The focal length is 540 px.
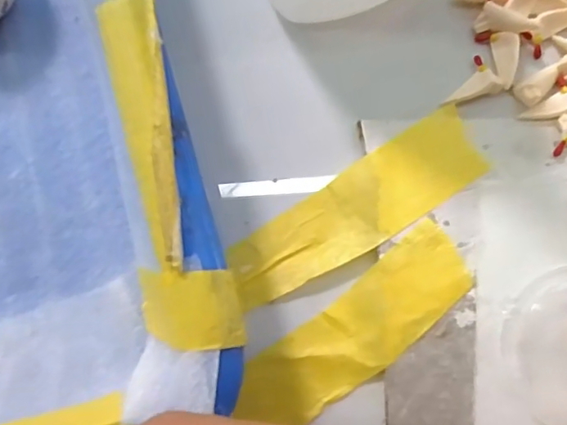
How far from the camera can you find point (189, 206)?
0.108 metres

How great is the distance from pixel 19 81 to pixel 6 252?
0.043 metres

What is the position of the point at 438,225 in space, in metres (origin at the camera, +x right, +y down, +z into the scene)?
(0.038, 0.004, 0.131)

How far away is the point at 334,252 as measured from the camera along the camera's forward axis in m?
0.132

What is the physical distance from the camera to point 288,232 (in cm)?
13.5

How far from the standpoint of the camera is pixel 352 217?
133 mm

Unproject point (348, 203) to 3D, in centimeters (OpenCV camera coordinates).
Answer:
(1.7, -0.2, 13.4)

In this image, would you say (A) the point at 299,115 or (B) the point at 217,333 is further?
(A) the point at 299,115

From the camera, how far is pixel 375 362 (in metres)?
0.127

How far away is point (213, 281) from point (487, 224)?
0.069 metres

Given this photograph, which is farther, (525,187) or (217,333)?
(525,187)

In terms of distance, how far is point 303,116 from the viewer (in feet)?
0.464

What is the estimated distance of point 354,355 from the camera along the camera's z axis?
0.418 feet

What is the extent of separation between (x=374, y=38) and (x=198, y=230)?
2.96 inches

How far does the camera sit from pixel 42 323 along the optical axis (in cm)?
12.5

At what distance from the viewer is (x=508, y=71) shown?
13.9 centimetres

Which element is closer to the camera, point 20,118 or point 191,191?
point 191,191

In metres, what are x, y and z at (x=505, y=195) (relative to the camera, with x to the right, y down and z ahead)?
(0.054, -0.004, 0.132)

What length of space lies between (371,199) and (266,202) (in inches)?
1.03

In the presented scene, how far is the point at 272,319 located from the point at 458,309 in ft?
0.148
